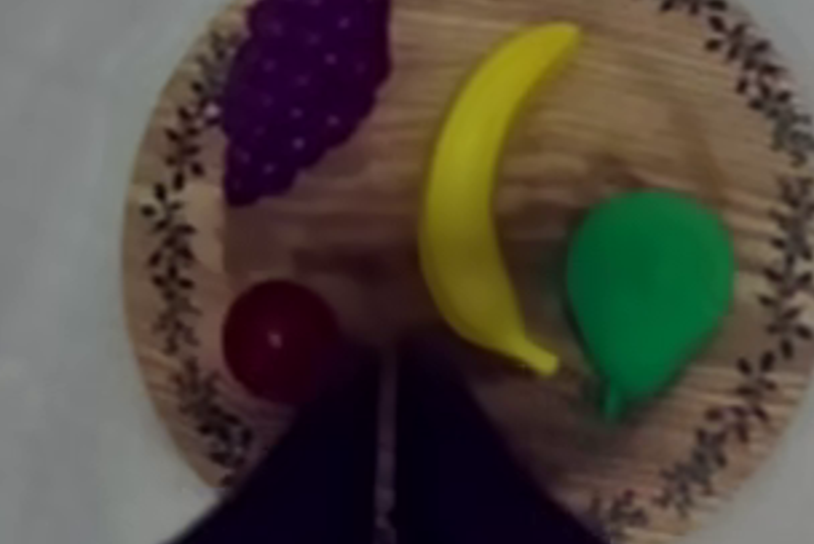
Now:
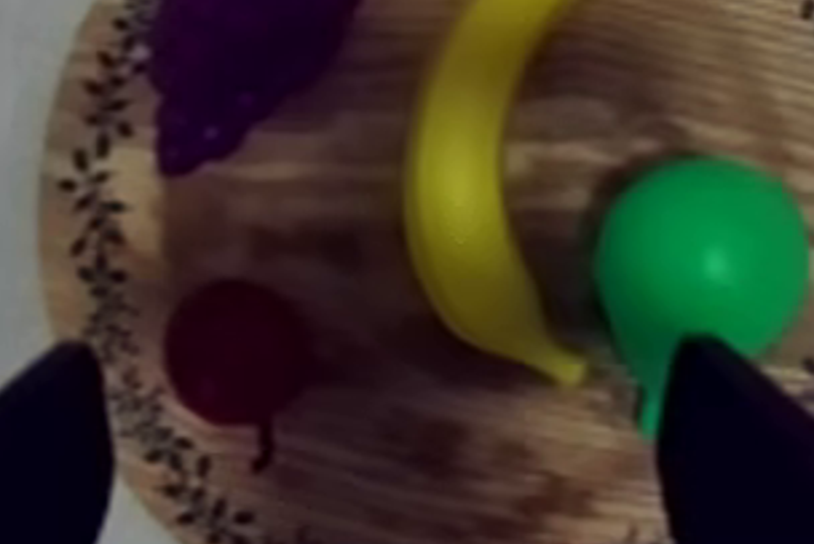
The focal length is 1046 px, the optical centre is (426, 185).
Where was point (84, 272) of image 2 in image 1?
[158, 279]
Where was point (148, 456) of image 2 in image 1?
[201, 429]
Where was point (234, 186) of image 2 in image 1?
[283, 217]
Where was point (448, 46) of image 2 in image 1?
[455, 106]
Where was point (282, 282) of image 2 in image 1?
[318, 295]
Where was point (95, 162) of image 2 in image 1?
[171, 193]
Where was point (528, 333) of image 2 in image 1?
[513, 334]
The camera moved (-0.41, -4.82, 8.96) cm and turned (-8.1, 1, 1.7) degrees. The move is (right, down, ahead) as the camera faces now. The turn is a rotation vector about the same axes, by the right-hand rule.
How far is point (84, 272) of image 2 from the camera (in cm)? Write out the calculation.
Match in image 1: (158, 279)
Lens distortion: too large to triangulate
Depth by eye ≈ 35.4 cm
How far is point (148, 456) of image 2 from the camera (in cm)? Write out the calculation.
Match in image 1: (201, 429)
Lens distortion: too large to triangulate
Depth by eye ≈ 34.4 cm
